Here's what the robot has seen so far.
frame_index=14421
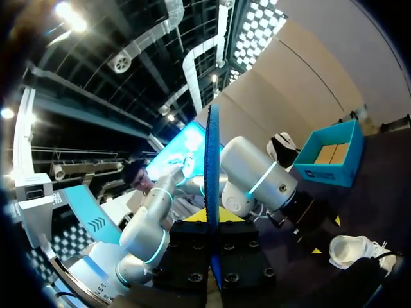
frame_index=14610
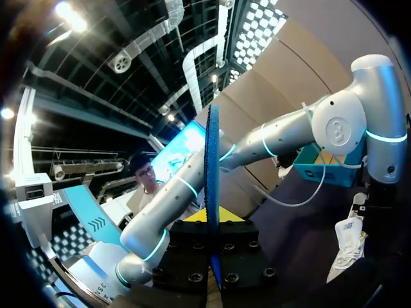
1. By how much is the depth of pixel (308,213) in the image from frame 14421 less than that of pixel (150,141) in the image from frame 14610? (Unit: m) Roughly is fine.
6.0 m
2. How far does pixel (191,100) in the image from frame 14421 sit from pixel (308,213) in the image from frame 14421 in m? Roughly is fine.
6.9 m
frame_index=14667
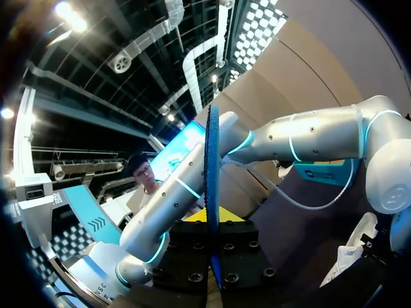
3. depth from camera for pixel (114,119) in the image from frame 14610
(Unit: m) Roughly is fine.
4.1 m
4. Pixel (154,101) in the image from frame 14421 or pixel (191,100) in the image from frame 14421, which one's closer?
pixel (154,101) in the image from frame 14421
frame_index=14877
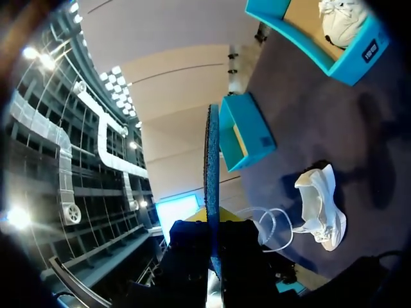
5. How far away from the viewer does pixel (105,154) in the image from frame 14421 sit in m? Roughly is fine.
4.6 m
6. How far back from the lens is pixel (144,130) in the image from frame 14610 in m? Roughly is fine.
6.1 m
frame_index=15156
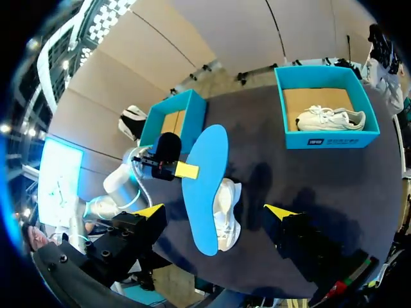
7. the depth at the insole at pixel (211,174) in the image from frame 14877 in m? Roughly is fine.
0.1 m
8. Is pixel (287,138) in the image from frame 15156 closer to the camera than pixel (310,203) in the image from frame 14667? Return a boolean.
true
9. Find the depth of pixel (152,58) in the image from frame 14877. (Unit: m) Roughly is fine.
1.4 m
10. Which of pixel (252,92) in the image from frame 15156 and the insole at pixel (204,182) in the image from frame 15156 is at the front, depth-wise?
the insole at pixel (204,182) in the image from frame 15156
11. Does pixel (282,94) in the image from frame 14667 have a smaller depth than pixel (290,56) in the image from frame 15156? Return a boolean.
false
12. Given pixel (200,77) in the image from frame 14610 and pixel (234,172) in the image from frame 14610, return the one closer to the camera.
pixel (234,172) in the image from frame 14610
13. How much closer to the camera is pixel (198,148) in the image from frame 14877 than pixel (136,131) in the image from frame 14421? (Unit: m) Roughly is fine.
3.1 m
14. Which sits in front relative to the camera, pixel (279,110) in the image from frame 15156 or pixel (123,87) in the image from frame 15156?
pixel (279,110) in the image from frame 15156
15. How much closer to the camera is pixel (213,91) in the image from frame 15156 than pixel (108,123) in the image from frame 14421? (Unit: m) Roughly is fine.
1.9 m
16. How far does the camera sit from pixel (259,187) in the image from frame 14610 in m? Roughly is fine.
2.1 m
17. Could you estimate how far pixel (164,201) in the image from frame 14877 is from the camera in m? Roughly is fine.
1.9 m
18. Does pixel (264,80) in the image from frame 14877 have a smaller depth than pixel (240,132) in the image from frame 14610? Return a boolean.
true
